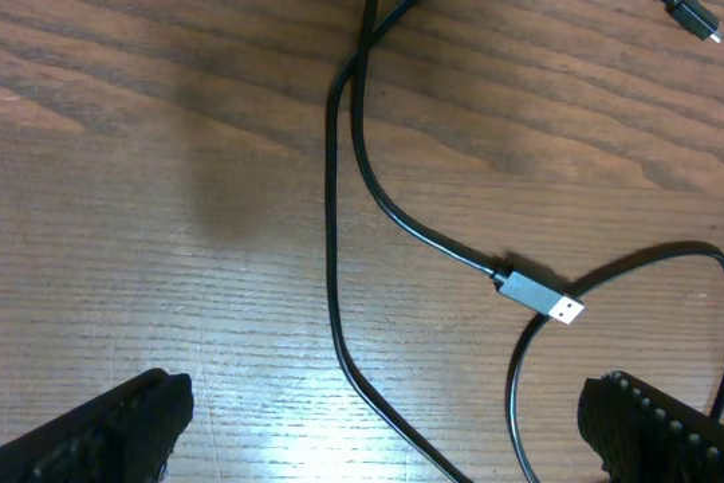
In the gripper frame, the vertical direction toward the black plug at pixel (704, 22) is up.
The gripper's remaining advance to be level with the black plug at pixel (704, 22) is 14.9 centimeters.
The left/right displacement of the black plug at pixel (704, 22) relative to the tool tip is 14.4 centimeters right.
